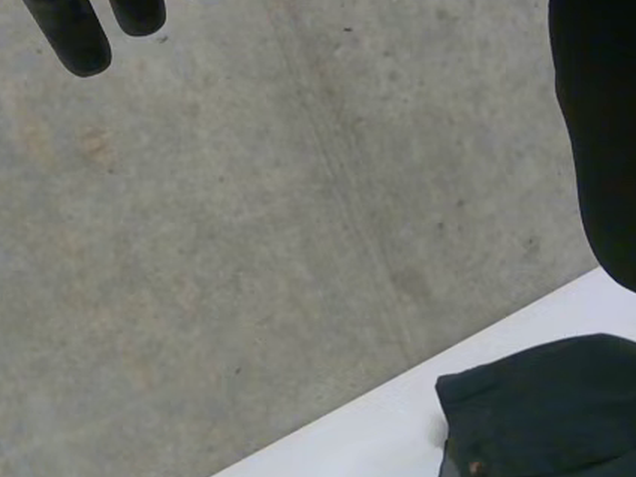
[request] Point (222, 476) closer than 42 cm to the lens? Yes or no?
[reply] No
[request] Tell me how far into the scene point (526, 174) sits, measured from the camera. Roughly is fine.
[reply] Point (526, 174) sits about 79 cm away.
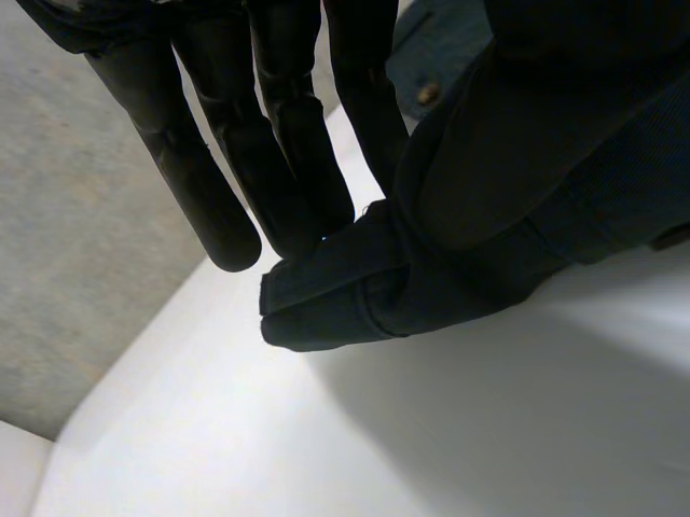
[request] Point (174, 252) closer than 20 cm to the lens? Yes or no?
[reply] No
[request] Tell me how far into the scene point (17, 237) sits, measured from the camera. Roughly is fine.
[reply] Point (17, 237) sits about 44 cm away.
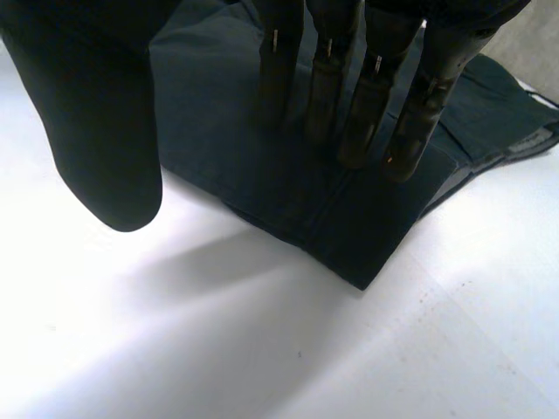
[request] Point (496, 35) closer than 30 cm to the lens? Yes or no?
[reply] No
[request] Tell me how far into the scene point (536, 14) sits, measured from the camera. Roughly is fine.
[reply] Point (536, 14) sits about 55 cm away.
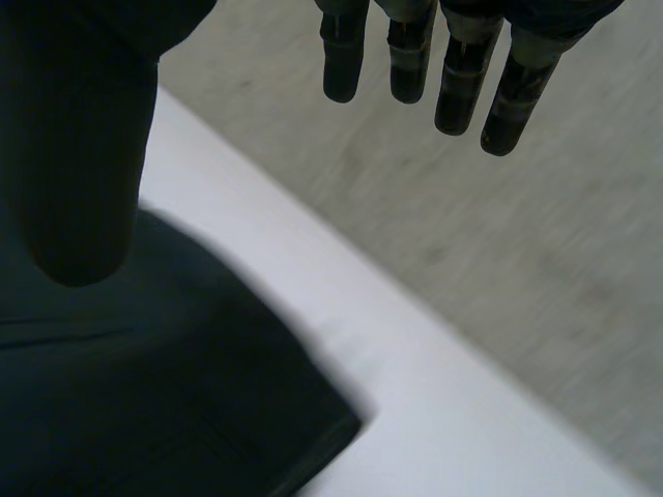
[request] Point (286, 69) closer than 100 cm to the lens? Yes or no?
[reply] Yes
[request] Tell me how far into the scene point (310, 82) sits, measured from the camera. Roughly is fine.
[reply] Point (310, 82) sits about 64 cm away.
